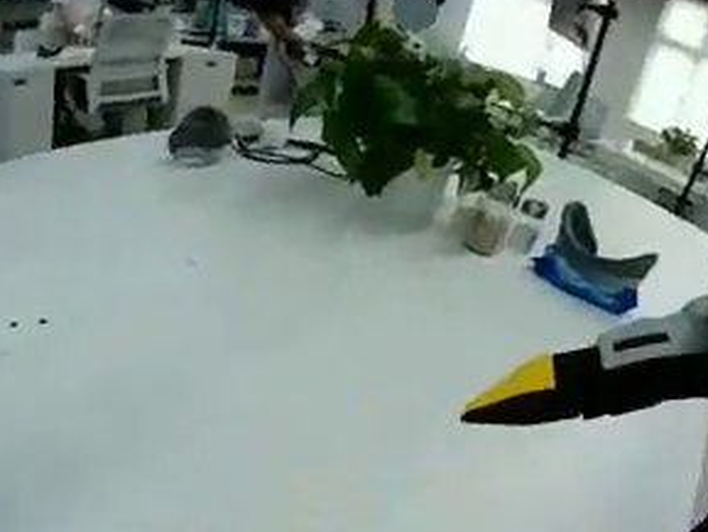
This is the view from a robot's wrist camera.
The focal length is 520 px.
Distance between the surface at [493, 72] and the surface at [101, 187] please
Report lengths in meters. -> 0.652 m.
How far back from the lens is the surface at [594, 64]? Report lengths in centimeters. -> 204.4 cm.
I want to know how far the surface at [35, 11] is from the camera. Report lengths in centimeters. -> 358.0 cm.
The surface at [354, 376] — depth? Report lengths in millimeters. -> 480 mm.
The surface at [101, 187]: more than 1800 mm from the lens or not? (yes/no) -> No.
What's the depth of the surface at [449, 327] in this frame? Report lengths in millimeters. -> 592 mm.
